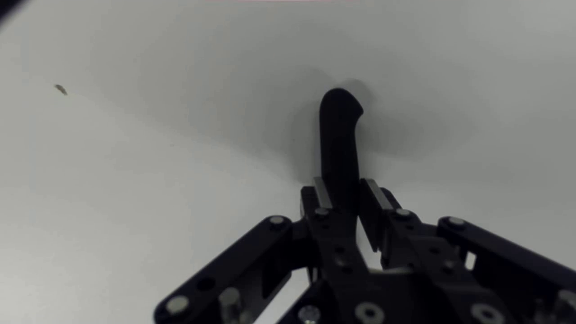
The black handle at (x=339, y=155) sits 17.1 cm from the camera.
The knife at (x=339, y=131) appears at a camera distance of 17.1 cm.
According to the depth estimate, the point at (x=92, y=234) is 17.6 cm from the camera.
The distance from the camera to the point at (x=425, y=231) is 12.2 cm.
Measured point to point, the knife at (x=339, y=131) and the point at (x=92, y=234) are 15.2 cm apart.
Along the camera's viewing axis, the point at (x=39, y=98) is 17.1 cm out.
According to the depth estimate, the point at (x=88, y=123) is 17.3 cm from the camera.
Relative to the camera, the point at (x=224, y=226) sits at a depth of 17.9 cm.
